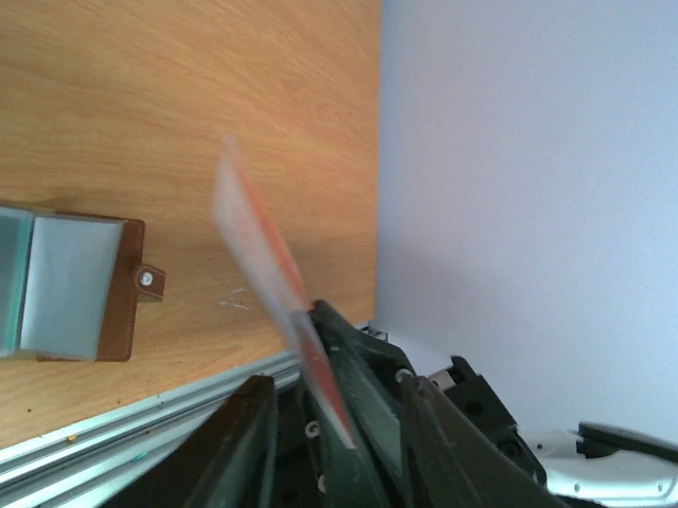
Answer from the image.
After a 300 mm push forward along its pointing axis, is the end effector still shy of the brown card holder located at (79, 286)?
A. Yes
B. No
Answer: B
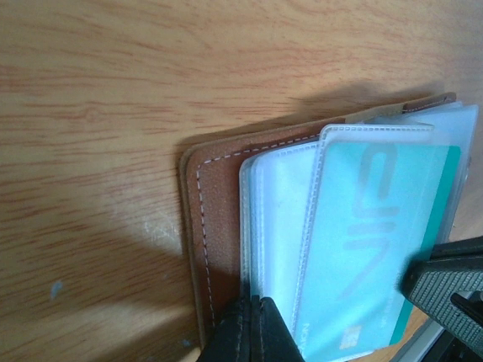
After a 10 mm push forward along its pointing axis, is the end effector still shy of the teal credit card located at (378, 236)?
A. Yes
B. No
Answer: A
